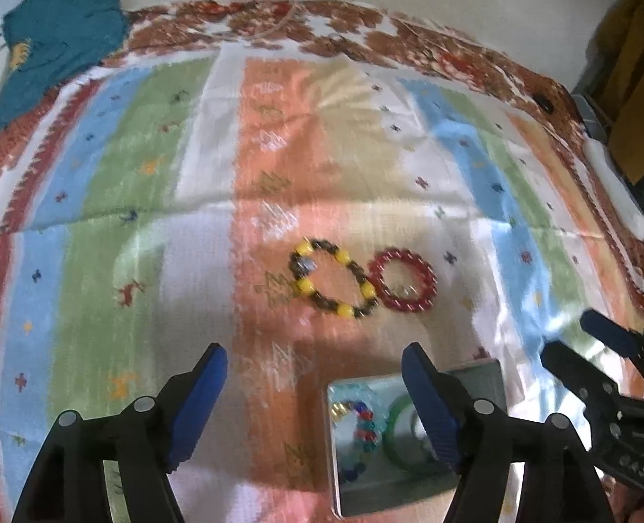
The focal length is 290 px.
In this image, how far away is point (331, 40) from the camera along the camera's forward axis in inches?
21.63

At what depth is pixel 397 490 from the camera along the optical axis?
15.9 cm

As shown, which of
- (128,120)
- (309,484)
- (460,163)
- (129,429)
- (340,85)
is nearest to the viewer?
(129,429)

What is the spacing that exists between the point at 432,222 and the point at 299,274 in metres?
0.170

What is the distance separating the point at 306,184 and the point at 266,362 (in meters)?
0.194

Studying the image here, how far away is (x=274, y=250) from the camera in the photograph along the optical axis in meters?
0.270

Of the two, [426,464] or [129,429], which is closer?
[129,429]

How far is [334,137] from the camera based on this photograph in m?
0.366

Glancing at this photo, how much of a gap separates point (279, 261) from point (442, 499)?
27.1 cm

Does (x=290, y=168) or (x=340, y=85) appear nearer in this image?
(x=290, y=168)

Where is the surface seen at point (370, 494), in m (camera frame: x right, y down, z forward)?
(0.036, 0.166, 0.157)

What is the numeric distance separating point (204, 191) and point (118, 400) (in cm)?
22.0

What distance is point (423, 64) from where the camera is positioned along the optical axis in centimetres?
60.2

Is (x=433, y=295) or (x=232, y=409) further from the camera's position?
(x=433, y=295)

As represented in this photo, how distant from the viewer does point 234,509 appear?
0.483 ft

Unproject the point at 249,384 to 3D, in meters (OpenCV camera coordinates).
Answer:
(-0.055, 0.094, 0.203)

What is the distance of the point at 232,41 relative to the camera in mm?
478

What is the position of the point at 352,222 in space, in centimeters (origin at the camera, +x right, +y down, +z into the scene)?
(3.1, -4.1, 30.0)

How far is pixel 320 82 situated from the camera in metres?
0.432

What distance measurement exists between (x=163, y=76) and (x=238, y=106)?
0.196m

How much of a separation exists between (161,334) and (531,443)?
0.245 metres

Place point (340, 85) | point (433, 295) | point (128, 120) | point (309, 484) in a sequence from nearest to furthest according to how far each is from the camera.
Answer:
point (309, 484) < point (433, 295) < point (128, 120) < point (340, 85)

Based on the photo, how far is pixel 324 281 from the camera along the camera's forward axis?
0.881 feet
